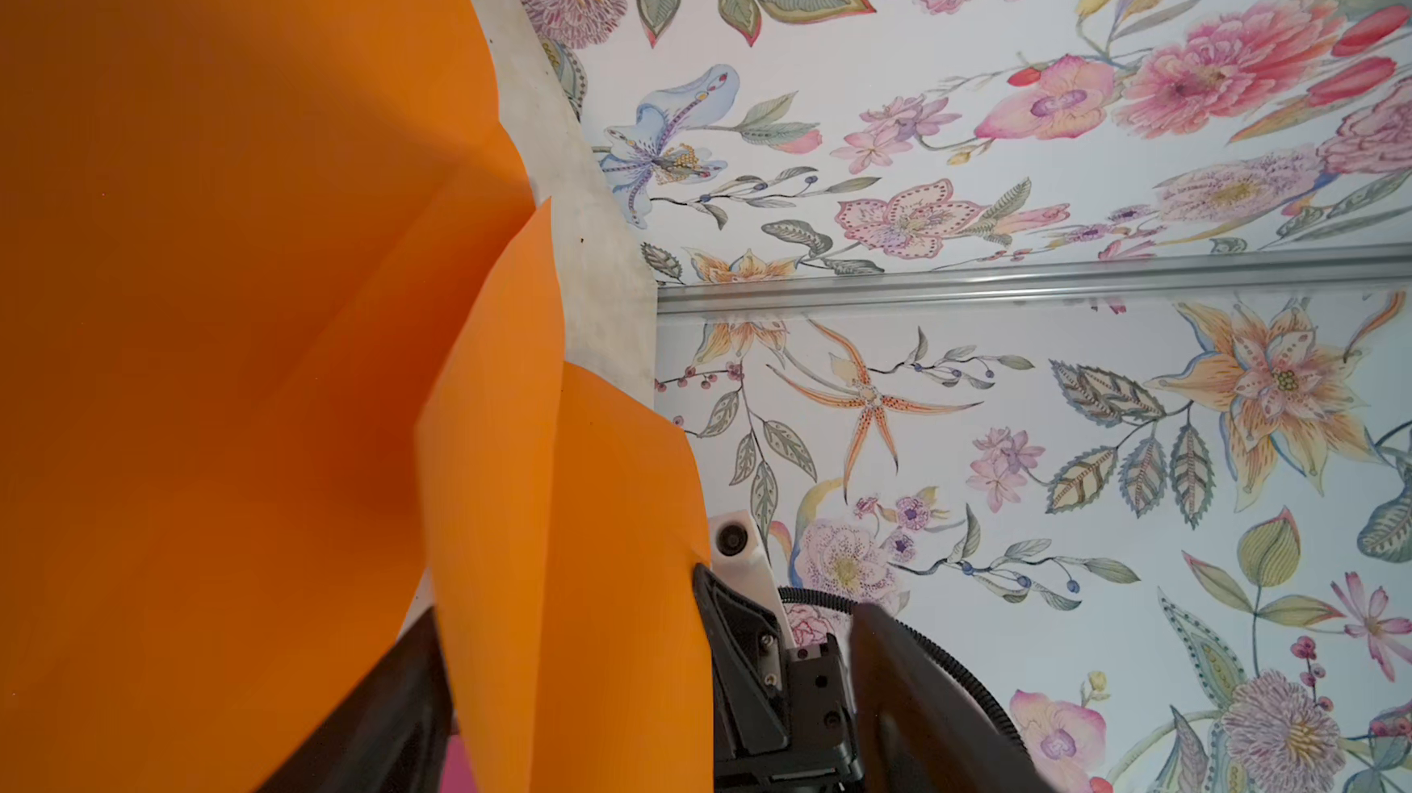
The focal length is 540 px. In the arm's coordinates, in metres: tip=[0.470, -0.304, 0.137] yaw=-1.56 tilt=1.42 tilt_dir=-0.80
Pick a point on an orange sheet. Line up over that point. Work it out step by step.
Orange sheet: pixel (209, 191)
Spot straight below the gripper: (105, 608)
Error right in the picture ≈ 0.000 m
Error up in the picture ≈ 0.096 m
Picture right, in the arm's axes = (cos(yaw), sin(yaw)) = (cos(-1.56), sin(-1.56)) = (0.011, -1.000)
Picture up, in the arm's axes = (-sin(yaw), cos(yaw)) = (1.000, 0.011)
Move = error right · picture right + error up · picture up = 0.000 · (0.011, -1.000) + 0.096 · (1.000, 0.011) = (0.096, 0.001) m
Target = tip + move = (0.470, -0.304) + (0.096, 0.001) = (0.566, -0.303) m
Distance to move = √(0.096² + 0.001²) = 0.096 m
Lined up before moving (within 0.02 m)? 0.096 ≥ 0.02, so no
